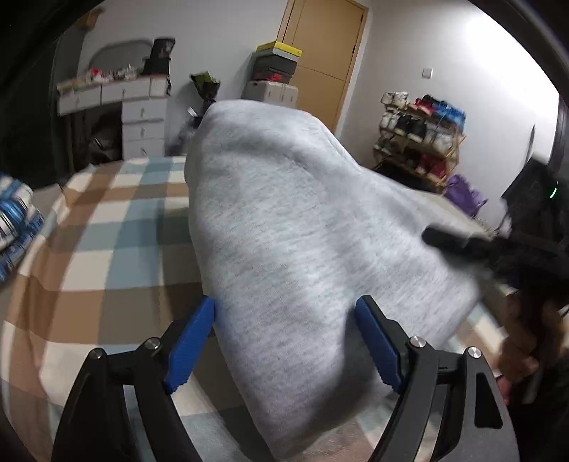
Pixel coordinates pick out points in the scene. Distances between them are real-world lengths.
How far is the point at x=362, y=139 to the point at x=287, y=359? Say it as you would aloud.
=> two hundred thirty-six centimetres
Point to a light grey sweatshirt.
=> x=285, y=227
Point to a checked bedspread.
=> x=107, y=227
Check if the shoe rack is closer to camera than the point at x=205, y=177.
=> no
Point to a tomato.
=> can't see any tomato
